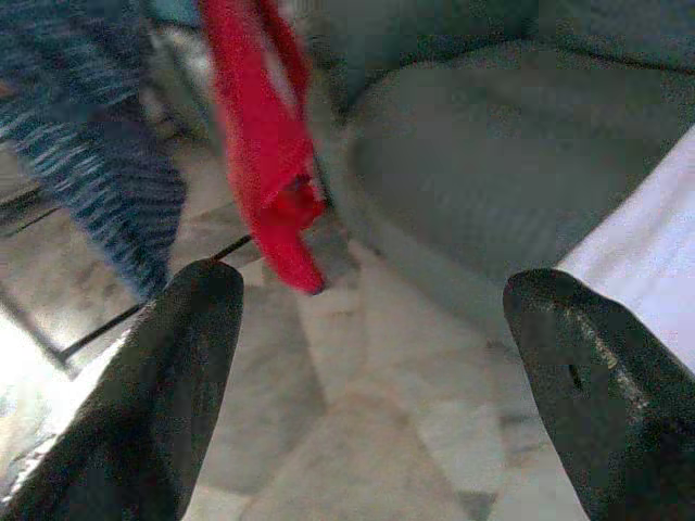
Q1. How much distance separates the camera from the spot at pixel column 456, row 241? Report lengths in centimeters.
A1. 56.6 cm

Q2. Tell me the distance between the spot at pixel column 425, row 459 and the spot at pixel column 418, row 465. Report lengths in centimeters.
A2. 1.4 cm

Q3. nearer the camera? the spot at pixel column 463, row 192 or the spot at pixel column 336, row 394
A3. the spot at pixel column 463, row 192

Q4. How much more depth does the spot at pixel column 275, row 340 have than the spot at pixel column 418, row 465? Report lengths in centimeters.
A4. 19.2 cm

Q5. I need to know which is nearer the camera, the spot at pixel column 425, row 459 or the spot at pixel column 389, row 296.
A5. the spot at pixel column 425, row 459

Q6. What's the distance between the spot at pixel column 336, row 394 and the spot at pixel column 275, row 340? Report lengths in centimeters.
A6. 17.4 cm

